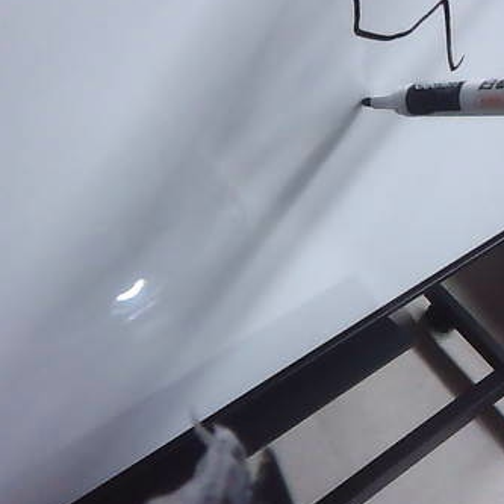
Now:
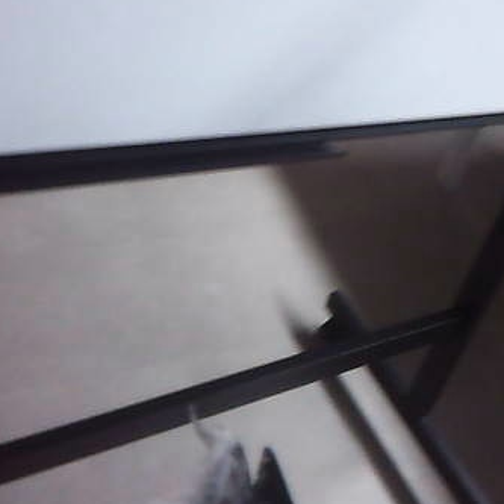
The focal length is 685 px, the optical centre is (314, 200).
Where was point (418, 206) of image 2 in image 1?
hidden
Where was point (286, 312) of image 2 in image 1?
hidden
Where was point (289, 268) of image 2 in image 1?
hidden
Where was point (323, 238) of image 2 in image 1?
hidden
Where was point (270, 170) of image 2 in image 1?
hidden
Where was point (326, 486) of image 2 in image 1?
[468, 493]
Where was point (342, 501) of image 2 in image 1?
out of view
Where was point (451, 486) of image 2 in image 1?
out of view
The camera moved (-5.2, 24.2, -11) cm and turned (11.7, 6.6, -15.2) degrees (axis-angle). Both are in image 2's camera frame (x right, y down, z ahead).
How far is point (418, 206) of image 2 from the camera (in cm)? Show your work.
In image 1: hidden, so can't triangulate
Depth by eye ≈ 172.6 cm
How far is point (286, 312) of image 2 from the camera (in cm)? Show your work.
In image 1: hidden, so can't triangulate
Depth by eye ≈ 136.0 cm
